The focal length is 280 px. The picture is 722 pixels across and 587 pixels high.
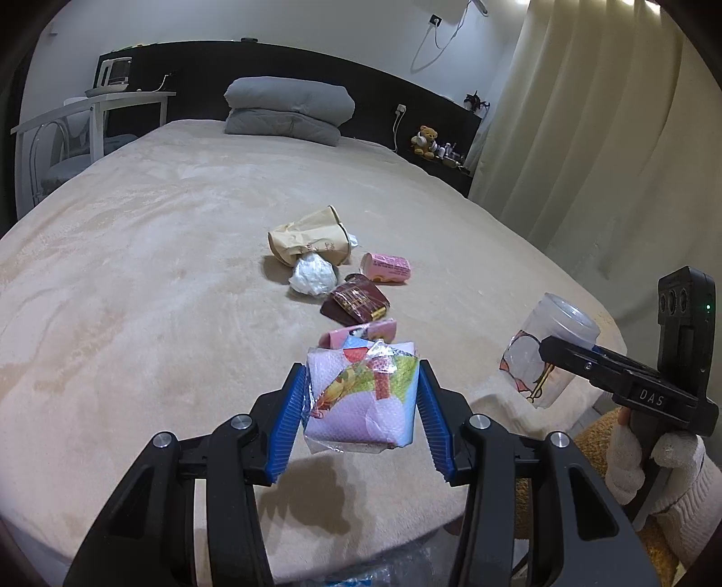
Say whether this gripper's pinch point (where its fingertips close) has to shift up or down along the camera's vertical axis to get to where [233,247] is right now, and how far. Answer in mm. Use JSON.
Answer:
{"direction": "up", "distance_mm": 103}

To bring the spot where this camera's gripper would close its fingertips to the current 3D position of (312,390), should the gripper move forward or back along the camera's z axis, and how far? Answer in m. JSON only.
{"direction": "back", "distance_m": 0.022}

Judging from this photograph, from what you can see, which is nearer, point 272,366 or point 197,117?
point 272,366

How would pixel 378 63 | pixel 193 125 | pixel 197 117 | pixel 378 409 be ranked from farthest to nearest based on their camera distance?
1. pixel 378 63
2. pixel 197 117
3. pixel 193 125
4. pixel 378 409

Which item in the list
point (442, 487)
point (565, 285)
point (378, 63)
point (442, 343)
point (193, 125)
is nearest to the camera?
point (442, 487)

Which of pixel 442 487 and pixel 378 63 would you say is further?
pixel 378 63

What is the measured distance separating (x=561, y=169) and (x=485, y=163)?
642 millimetres

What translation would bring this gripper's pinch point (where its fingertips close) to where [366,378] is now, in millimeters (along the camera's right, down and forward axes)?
(2, -5, -27)

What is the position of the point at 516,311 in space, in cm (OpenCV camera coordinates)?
(25.4, 1.7, 41.1)

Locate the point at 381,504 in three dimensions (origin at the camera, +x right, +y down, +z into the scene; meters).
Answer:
(0.014, 0.150, 0.166)

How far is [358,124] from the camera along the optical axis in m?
1.69

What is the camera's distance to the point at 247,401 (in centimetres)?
18.2

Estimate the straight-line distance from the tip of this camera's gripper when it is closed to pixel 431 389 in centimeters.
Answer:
4.3

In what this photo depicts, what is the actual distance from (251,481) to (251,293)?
0.24m

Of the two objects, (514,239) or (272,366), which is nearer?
(272,366)

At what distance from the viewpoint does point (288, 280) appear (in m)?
0.31

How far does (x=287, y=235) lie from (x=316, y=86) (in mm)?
1358

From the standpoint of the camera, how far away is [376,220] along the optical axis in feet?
1.72

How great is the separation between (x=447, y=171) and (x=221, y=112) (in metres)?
1.68

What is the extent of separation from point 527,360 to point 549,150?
6.197ft

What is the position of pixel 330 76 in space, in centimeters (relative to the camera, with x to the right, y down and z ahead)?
(-21.6, -148.4, 139.6)

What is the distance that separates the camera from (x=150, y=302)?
20.8 cm

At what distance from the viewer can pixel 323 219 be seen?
12.55 inches

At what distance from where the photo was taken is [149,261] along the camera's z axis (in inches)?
9.83

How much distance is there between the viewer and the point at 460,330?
32.2 cm

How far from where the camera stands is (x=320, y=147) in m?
1.14

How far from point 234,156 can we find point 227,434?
0.86m
